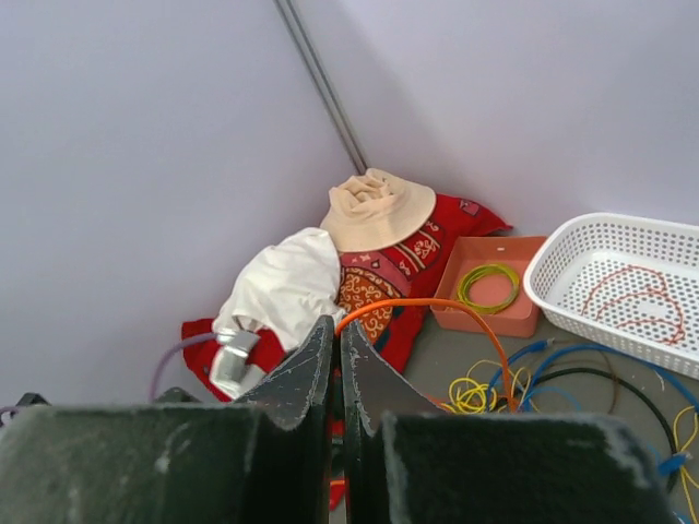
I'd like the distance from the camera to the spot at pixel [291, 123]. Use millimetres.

about 965 mm

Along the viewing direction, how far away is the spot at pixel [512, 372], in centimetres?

about 72.0 cm

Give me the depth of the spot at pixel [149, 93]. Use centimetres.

about 75.5 cm

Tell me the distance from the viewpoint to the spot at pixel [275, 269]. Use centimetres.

about 79.1 cm

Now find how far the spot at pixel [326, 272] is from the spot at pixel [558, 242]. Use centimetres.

about 43.3 cm

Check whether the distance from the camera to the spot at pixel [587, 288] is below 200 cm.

yes

